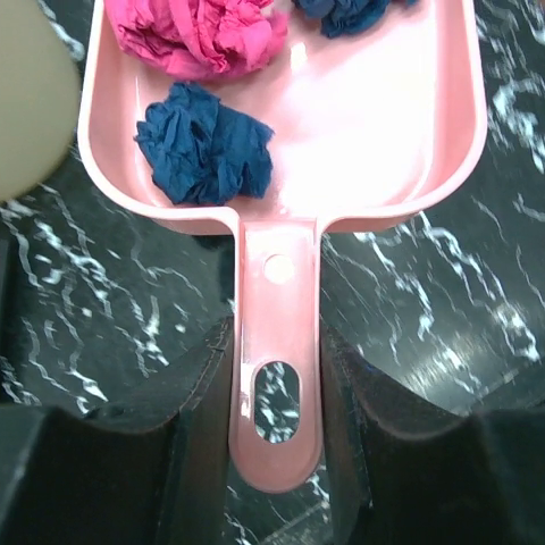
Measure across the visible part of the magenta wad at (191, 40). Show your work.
Real size ≈ 6.2 cm
Edge pixels: (117, 40), (285, 40)
Size in pixels = 285 - 117 = 168 px
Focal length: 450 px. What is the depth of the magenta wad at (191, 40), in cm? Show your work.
Depth = focal length × real size / size in pixels = 450 × 6.2 / 168 = 16.6 cm
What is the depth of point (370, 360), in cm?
39.3
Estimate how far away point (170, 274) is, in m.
0.413
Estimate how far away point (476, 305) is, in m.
0.394
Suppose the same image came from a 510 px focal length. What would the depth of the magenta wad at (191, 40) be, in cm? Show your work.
Depth = focal length × real size / size in pixels = 510 × 6.2 / 168 = 18.8 cm
